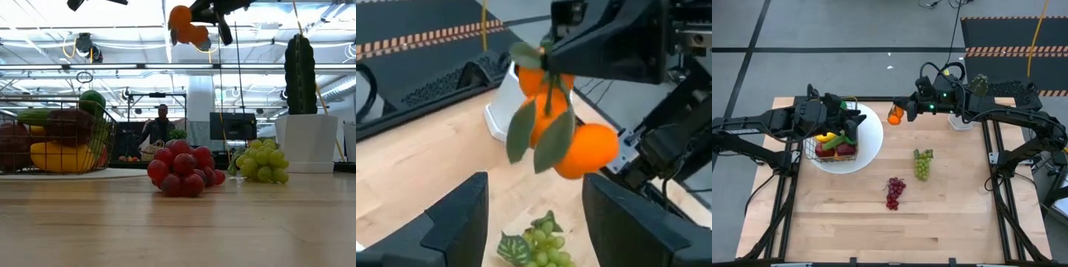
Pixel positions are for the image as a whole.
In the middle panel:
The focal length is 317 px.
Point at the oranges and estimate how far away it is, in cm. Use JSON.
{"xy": [576, 146], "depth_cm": 19.6}
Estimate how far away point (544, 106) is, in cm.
21.2
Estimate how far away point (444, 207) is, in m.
0.078
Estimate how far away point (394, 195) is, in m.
0.472
